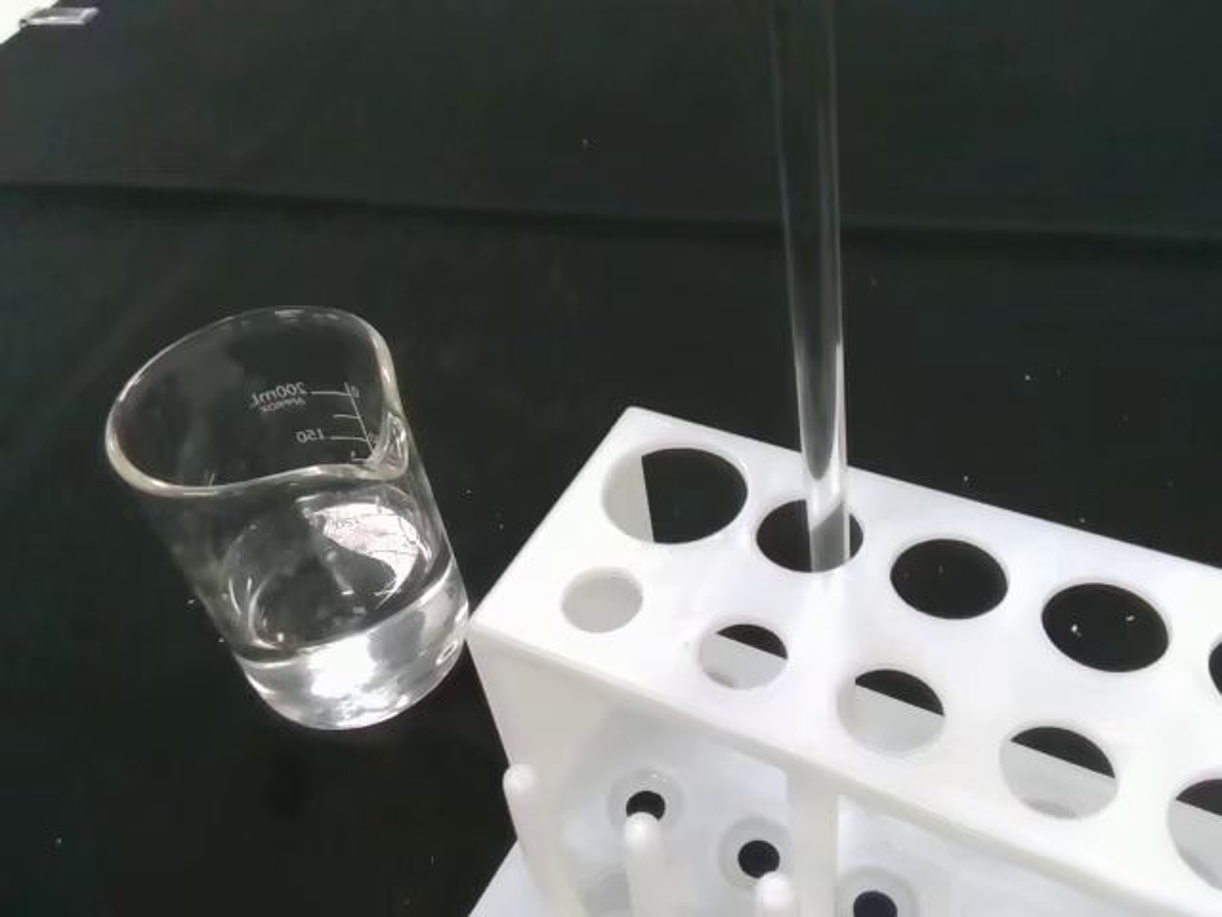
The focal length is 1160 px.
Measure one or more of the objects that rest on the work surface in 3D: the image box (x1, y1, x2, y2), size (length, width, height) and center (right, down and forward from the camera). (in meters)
glass beaker: [105, 308, 468, 728], [0.066, 0.065, 0.100], [-0.078, 0.020, 0.311] m

